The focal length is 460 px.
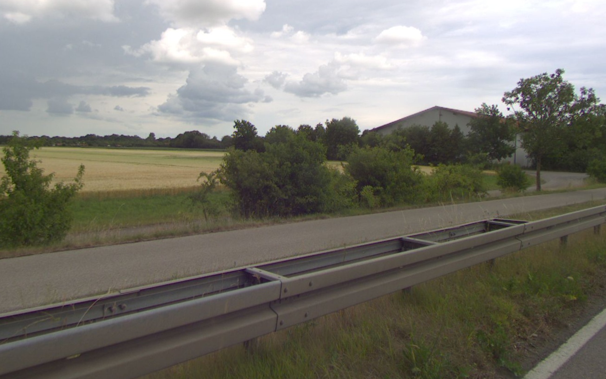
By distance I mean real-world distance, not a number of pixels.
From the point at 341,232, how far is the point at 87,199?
15.1m

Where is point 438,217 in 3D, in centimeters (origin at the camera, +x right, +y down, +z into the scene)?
(348, 69, 1260)

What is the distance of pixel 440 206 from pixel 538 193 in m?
9.99

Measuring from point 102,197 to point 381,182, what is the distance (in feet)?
43.3

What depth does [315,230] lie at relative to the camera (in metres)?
9.88

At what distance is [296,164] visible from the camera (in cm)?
1302

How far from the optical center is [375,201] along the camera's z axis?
46.9 feet

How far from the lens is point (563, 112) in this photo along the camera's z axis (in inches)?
1172

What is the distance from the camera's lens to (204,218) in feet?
36.1

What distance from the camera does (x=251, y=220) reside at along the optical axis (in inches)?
407

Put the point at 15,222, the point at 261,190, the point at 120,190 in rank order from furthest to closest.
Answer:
1. the point at 120,190
2. the point at 261,190
3. the point at 15,222

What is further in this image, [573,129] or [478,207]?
[573,129]

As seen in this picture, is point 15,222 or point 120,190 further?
point 120,190

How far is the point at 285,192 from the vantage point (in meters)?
12.8

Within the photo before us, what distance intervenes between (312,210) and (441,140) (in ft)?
194

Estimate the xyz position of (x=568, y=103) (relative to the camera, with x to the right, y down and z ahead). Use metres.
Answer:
(14.10, -4.49, 26.35)

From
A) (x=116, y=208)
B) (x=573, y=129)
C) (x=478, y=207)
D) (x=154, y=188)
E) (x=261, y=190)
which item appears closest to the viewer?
(x=261, y=190)

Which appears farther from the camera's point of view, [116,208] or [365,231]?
[116,208]

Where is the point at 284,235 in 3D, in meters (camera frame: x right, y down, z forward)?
(-0.39, 0.86, 9.01)

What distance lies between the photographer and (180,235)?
28.3 ft

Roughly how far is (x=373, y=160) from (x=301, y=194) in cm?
403

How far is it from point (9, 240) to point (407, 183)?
13038 mm

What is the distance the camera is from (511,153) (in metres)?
76.8
